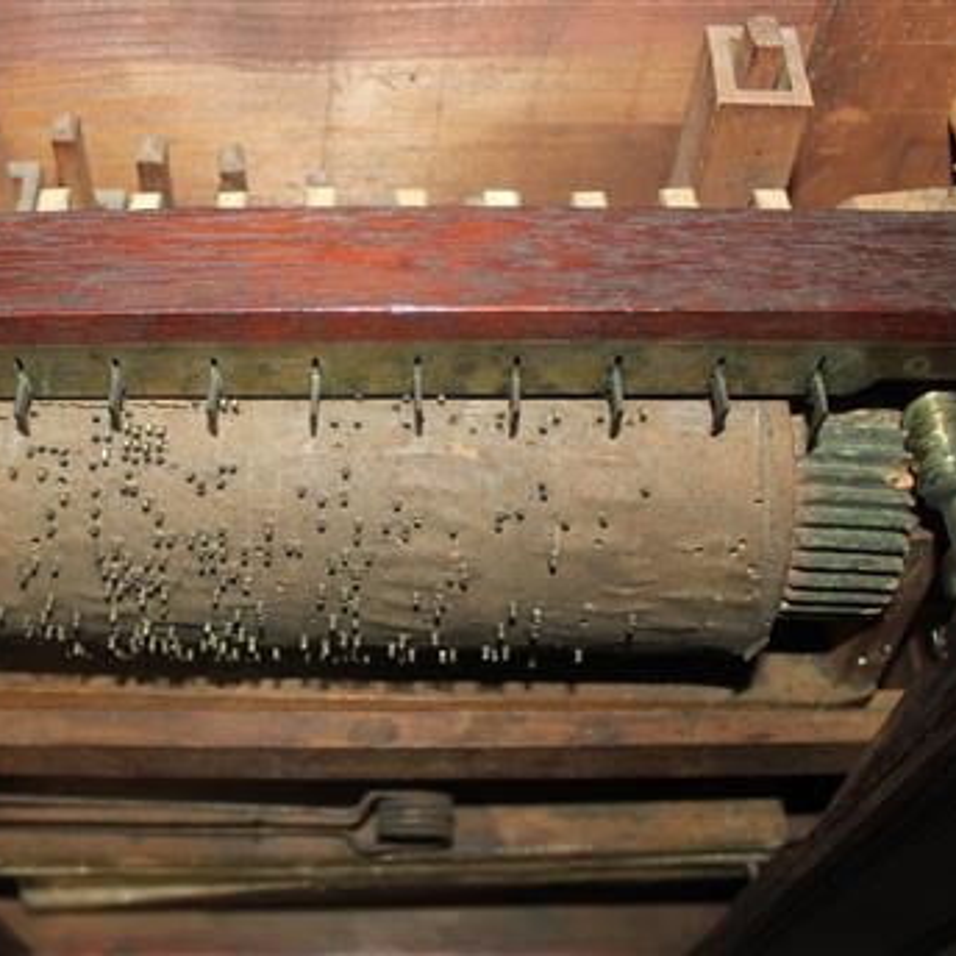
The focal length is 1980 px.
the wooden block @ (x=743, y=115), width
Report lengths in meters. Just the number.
0.047
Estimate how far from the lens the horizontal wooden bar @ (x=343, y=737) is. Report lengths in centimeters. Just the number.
84.1
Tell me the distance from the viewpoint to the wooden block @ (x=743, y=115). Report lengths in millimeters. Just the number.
764
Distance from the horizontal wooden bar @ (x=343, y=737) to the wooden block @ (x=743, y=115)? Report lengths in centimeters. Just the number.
30.3
